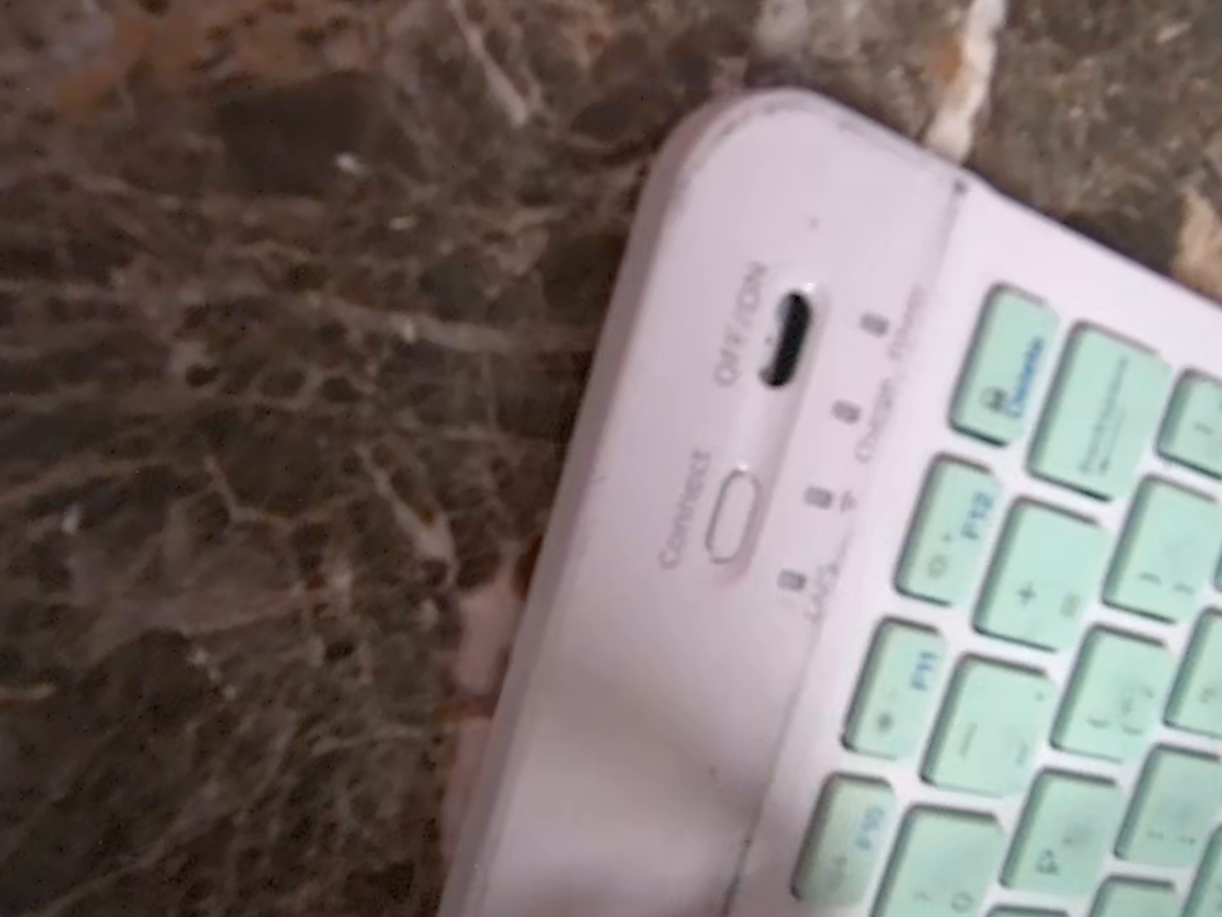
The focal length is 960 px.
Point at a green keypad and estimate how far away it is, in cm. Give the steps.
Location: (1055, 553)
Edge pixels: (1022, 643), (1065, 512)
Size in the image = √((1065 − 1022)² + (643 − 512)²) = 138 px
Actual size ≈ 1.5 cm
Depth = focal length × actual size / size in the image = 960 × 1.5 / 138 = 10.4 cm
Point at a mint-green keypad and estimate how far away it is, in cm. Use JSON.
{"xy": [1103, 411], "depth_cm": 10.9}
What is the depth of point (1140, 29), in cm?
10.5
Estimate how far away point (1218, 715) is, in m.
0.127
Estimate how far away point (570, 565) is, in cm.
9.2
